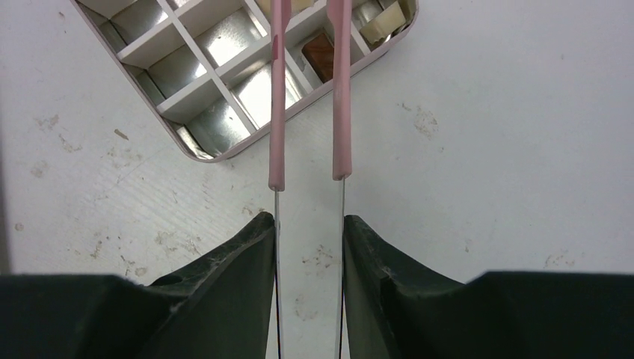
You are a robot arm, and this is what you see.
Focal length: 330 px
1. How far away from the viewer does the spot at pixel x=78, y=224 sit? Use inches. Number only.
10.2
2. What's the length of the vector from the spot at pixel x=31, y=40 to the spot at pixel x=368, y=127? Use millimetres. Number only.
268
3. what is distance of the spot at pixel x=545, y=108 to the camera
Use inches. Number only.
11.0
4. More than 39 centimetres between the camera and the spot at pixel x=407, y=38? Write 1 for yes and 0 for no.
0
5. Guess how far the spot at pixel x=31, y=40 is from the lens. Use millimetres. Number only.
243
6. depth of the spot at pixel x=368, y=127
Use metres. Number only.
0.269
